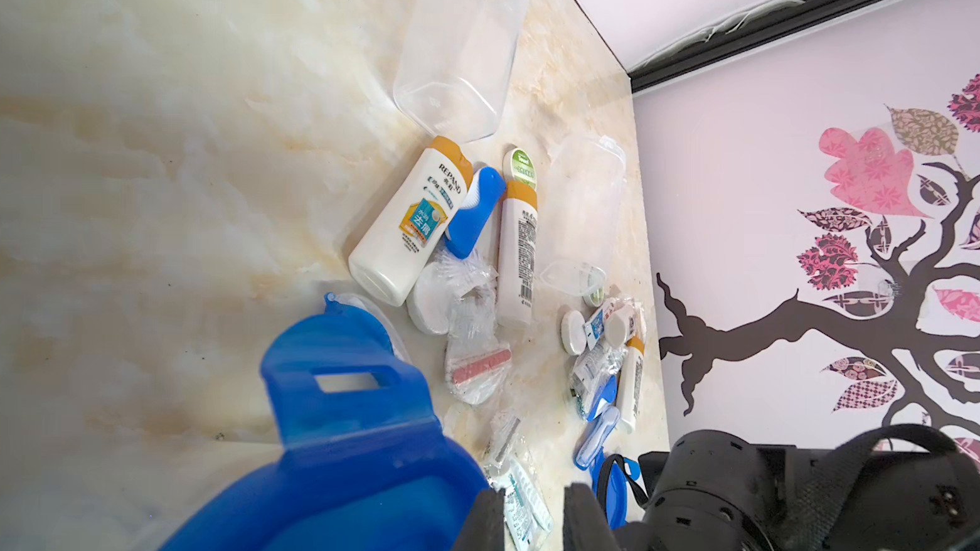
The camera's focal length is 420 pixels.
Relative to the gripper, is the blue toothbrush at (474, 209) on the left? Yes.
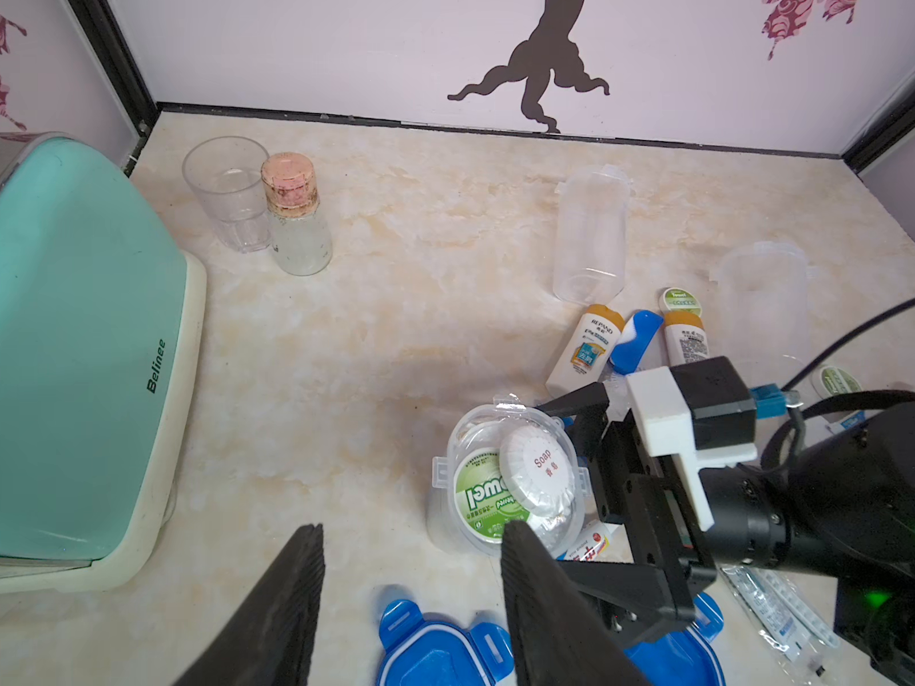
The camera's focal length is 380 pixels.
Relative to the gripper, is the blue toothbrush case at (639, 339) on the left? No.
